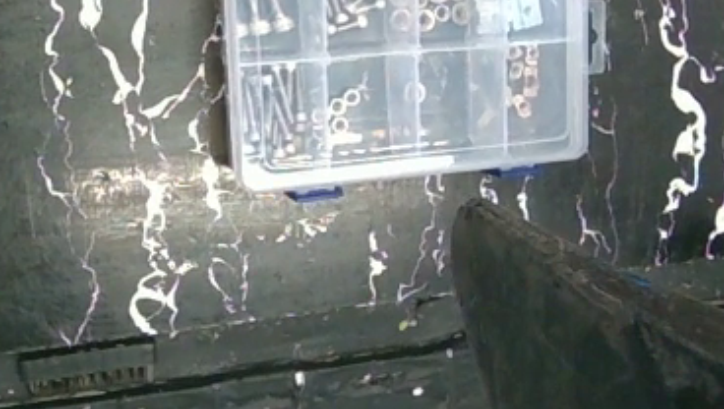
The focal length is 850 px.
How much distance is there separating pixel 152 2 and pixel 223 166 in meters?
0.099

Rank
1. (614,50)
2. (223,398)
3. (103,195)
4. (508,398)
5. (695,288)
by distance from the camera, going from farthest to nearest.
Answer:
(695,288), (614,50), (223,398), (103,195), (508,398)

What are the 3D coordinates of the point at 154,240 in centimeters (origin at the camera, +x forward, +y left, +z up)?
(46.8, 11.6, -2.1)

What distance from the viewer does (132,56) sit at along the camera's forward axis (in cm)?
44.0

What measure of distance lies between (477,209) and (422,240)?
383 millimetres

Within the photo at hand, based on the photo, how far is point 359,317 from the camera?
0.534 metres

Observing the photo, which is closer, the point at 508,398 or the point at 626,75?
the point at 508,398

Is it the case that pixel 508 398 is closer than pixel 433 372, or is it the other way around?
pixel 508 398

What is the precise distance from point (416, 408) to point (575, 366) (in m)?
0.459

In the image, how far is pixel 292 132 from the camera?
441 mm

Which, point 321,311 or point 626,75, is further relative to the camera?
point 626,75

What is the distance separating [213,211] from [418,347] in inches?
6.40

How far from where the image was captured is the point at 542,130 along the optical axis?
493 mm

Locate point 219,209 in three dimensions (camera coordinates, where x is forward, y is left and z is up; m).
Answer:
(0.478, 0.081, -0.003)

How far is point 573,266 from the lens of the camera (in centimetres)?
11.6

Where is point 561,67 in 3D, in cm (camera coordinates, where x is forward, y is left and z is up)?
(49.3, -10.9, 7.7)

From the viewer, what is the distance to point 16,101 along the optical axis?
42.3 cm

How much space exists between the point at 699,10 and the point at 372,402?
1.042 feet

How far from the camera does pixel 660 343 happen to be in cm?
9.1

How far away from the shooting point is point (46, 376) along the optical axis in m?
0.468

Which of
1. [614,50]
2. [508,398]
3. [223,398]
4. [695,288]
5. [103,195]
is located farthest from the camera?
[695,288]

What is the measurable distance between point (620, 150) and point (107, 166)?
319mm

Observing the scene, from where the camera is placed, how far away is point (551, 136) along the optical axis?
0.496 meters
